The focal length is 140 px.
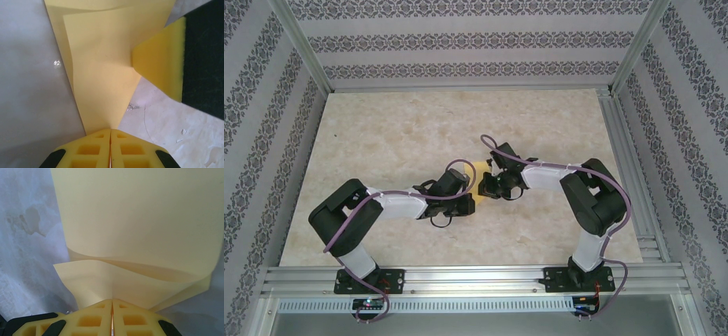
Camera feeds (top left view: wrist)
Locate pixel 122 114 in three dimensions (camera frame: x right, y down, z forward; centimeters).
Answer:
(0.9, 2.1, 9.9)

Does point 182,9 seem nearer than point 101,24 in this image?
No

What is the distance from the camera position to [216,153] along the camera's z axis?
0.20 m

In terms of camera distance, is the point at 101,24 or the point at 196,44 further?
the point at 101,24

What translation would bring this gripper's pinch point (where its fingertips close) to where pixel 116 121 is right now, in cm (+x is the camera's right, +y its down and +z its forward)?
(0.4, -0.9, 0.3)

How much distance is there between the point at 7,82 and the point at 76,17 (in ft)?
0.15

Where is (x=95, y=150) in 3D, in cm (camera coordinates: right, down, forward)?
(-0.7, 3.4, 7.1)

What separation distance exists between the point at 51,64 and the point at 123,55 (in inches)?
1.82

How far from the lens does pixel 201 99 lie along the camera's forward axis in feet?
0.17

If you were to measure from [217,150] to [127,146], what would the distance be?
0.21 meters

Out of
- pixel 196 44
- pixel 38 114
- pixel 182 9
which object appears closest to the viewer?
pixel 196 44

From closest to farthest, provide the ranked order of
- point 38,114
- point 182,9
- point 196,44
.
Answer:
point 196,44, point 38,114, point 182,9

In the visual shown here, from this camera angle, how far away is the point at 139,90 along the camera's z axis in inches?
4.14

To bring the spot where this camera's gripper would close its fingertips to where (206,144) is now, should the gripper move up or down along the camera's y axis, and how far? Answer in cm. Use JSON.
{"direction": "down", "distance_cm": 4.3}

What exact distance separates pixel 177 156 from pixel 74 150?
0.13 meters

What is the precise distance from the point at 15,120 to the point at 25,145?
0.55 inches

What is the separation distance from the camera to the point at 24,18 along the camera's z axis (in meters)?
0.06

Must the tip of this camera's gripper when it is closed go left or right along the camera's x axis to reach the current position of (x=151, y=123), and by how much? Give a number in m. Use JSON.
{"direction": "right", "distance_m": 0.034}

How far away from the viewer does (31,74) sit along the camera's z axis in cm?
6.7

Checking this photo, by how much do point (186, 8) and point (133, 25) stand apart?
0.07 metres

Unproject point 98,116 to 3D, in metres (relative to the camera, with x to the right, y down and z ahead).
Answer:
(-0.007, 0.020, 0.088)

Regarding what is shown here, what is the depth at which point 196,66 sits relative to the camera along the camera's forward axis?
0.162 feet

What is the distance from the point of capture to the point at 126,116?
102 millimetres

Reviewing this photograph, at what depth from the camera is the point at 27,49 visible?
0.211 ft

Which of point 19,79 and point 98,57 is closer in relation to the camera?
point 19,79

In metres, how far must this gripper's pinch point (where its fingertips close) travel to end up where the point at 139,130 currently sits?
0.03

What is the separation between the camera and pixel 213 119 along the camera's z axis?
0.18 meters
